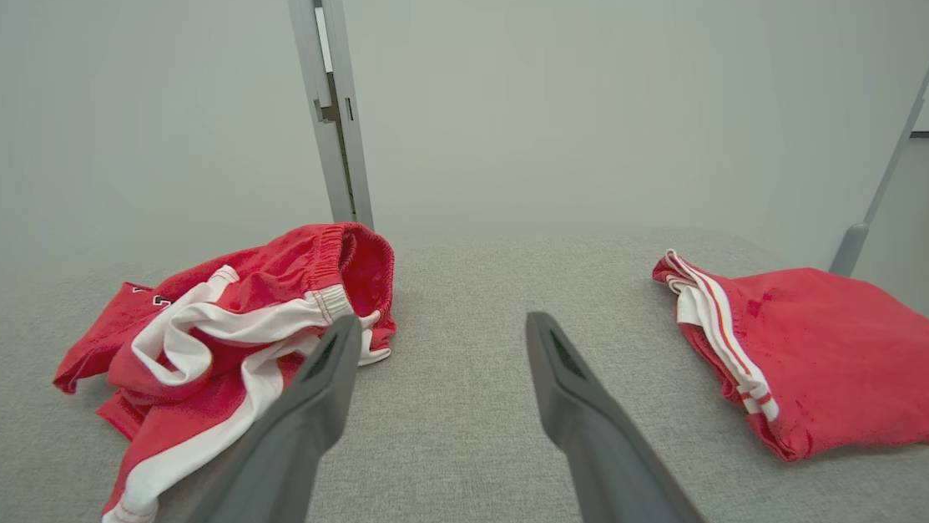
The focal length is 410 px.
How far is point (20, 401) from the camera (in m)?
0.283
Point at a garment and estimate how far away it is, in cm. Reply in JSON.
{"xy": [200, 342], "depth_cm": 23.7}
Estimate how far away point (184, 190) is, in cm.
77.7
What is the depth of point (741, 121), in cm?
68.1
